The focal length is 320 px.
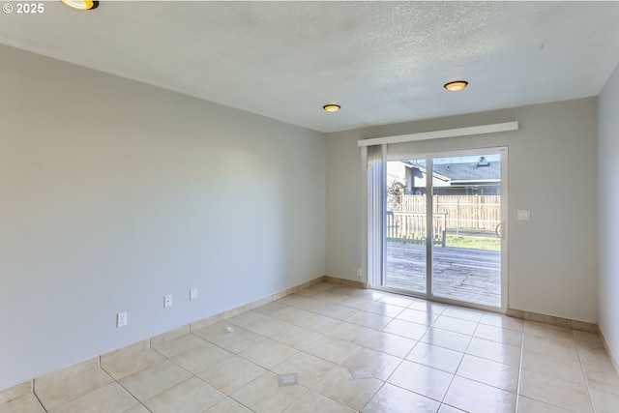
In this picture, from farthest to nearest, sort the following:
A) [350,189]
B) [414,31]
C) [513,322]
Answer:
[350,189] > [513,322] > [414,31]

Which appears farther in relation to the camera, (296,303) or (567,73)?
(296,303)

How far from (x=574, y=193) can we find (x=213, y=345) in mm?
3961

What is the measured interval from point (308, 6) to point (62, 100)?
6.58 feet

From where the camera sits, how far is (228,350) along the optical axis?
287cm

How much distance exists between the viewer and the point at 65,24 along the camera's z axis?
75.1 inches

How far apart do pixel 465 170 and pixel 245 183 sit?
277 cm

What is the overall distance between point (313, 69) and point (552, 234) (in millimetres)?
3090

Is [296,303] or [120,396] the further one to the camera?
[296,303]

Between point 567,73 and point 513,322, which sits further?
point 513,322

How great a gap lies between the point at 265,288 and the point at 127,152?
2.32 m

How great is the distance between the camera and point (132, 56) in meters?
2.34

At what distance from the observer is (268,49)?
221cm

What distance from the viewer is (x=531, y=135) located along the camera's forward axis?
3.53 meters

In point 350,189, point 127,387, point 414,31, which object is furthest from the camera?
point 350,189

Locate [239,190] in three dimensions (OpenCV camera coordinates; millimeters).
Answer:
(-835, -196, 3760)

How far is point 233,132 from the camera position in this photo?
12.0 ft

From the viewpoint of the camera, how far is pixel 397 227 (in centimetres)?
458

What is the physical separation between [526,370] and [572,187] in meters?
2.00

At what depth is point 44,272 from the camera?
7.56 feet

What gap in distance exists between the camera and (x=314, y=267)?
16.4 feet

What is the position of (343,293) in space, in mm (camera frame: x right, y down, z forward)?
(495, 1254, 4547)

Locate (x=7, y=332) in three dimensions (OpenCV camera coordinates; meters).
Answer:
(-2.06, 0.86, 2.15)
